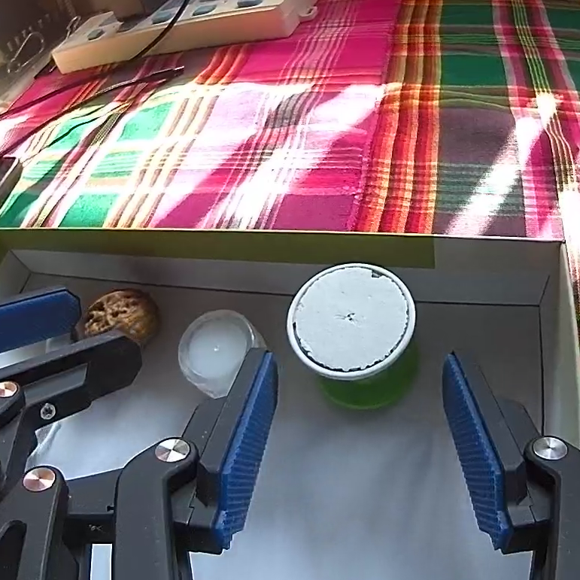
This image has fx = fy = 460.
What gripper opening do I need for the white lid seen at (x=352, y=318), in cm? Leave out the unit. 3.3
Which is closer: the white lid seen at (x=352, y=318), the plaid cloth seen at (x=435, y=101)? white lid
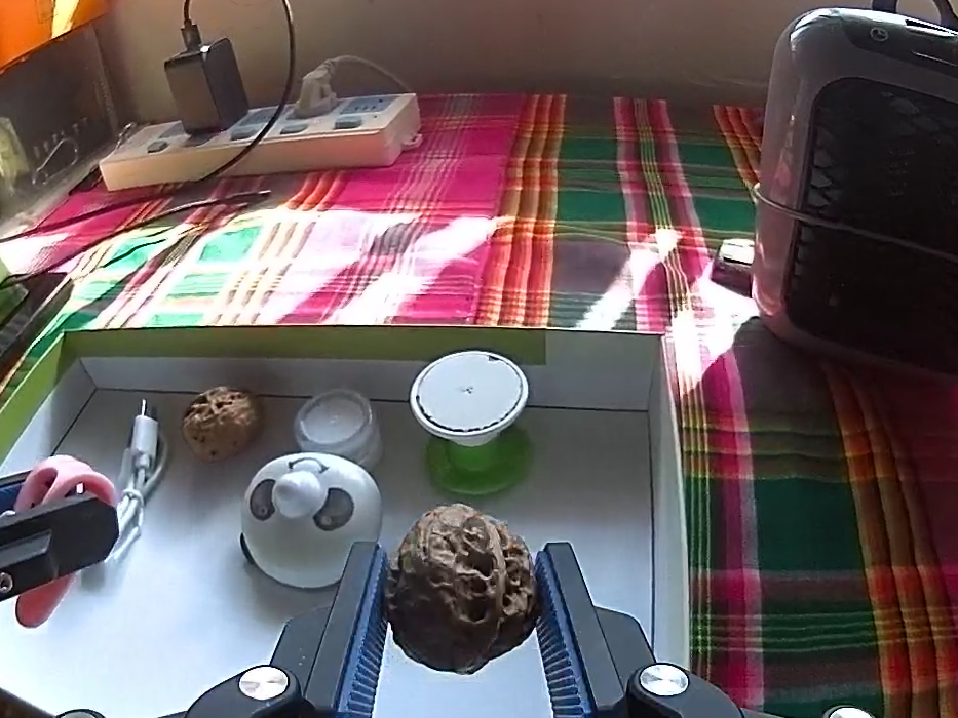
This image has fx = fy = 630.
What gripper opening do I need for the wrinkled brown walnut seen at (x=461, y=601), in cm? Leave out the unit. 2.6
Which is closer: the plaid cloth, the wrinkled brown walnut seen at (x=461, y=601)? wrinkled brown walnut
